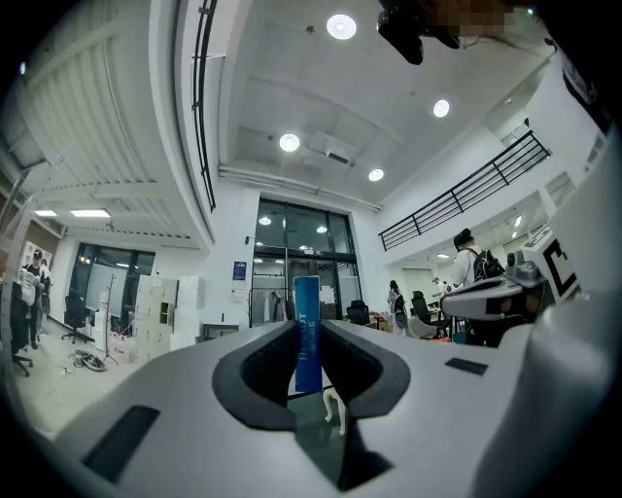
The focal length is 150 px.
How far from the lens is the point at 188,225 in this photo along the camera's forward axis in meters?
2.04

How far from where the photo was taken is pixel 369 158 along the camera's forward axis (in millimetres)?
4457

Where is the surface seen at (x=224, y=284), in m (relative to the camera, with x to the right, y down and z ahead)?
(-1.832, 0.783, 2.997)

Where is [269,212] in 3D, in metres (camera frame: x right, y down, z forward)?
(-1.176, -1.177, 4.495)

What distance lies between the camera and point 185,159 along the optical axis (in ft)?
4.07

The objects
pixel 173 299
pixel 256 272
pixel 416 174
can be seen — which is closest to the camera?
pixel 173 299

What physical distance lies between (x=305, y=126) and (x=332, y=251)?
156.41 inches

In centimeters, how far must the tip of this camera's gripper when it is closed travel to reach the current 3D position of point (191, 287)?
328.5

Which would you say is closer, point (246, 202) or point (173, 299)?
point (173, 299)

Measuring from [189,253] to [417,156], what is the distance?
7781 millimetres

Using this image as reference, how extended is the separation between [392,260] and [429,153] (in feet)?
14.13

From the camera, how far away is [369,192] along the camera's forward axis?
588.5 centimetres

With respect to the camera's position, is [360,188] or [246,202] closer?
[246,202]

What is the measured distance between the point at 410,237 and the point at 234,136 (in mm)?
6485

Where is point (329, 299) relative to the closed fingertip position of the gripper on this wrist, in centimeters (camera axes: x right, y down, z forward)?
(67.5, 141.3, 406.9)

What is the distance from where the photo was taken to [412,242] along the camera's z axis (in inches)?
170.41

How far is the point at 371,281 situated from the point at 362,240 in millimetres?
1501

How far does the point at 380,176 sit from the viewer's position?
14.266 ft

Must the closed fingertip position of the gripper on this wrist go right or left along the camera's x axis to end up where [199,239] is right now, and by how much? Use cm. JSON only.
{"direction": "left", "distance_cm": 210.6}

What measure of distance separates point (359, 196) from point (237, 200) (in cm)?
493.3

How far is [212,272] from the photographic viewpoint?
2.97 meters

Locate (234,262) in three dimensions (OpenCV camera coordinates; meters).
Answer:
(-1.705, 0.297, 3.261)

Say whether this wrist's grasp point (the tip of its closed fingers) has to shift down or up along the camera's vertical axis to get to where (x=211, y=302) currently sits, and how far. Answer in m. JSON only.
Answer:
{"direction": "down", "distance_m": 1.079}

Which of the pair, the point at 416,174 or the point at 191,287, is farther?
the point at 416,174

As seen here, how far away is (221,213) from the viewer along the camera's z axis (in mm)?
3528

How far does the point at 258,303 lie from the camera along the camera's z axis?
10.877ft

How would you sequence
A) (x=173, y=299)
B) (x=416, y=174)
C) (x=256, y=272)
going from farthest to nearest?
(x=416, y=174), (x=256, y=272), (x=173, y=299)
